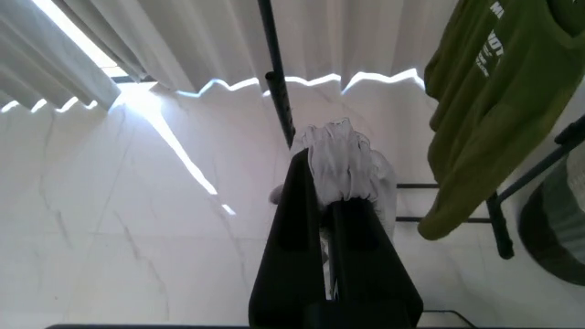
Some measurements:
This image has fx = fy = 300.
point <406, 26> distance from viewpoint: 1.254 m
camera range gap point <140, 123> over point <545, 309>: 0.607 m
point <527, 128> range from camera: 0.503 m
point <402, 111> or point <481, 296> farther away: point <402, 111>
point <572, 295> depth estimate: 0.976 m
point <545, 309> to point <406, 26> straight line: 1.169 m
